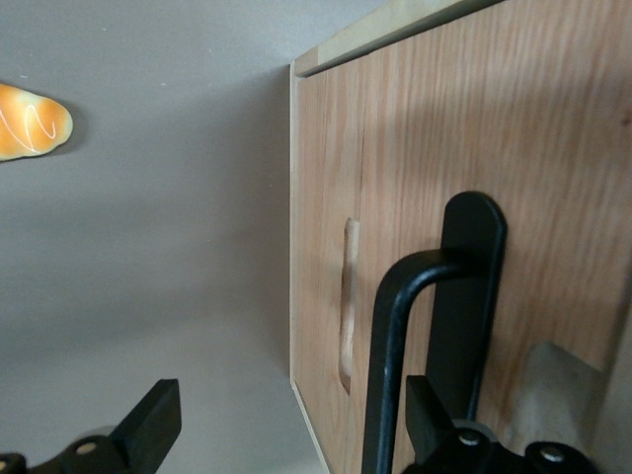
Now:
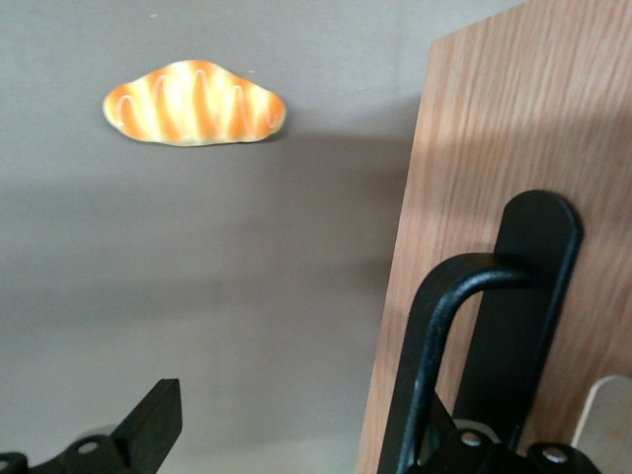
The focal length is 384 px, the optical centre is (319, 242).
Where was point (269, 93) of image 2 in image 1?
[42, 99]
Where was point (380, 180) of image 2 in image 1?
[208, 179]
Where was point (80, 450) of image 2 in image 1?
on the gripper
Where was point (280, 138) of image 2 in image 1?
[82, 147]
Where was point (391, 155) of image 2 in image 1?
[215, 151]
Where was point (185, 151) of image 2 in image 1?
out of view
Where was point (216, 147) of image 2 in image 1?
[1, 164]
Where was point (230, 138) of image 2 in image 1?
[5, 154]
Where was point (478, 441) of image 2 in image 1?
on the gripper
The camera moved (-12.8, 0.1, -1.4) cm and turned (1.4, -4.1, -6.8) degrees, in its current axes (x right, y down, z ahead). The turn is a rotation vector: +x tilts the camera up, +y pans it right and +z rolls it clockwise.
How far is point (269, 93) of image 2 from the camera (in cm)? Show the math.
Same point in image 1: (42, 99)
Lens distortion: small
Without the rotation = (42, 99) rotated by (-1.4, 4.1, 6.8) degrees = (101, 87)
Disparity in x = 101 − 269 = -168 px
Pixels from centre = 101 − 319 = -218 px
Depth = (focal length × move right − pixels from centre × move ahead) / disparity = (384 × (-12.8) − (-218) × (-1.4)) / (-168) = (-4915.2 − 305.2) / (-168) = -5220.4 / (-168) = 31.1 cm
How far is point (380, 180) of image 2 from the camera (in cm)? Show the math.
Same point in image 1: (208, 179)
Lens distortion: small
Without the rotation = (208, 179) rotated by (-1.4, 4.1, 6.8) degrees = (245, 179)
Disparity in x = 245 − 380 = -135 px
Pixels from centre = 245 − 319 = -74 px
Depth = (focal length × move right − pixels from centre × move ahead) / disparity = (384 × (-12.8) − (-74) × (-1.4)) / (-135) = (-4915.2 − 103.6) / (-135) = -5018.8 / (-135) = 37.2 cm
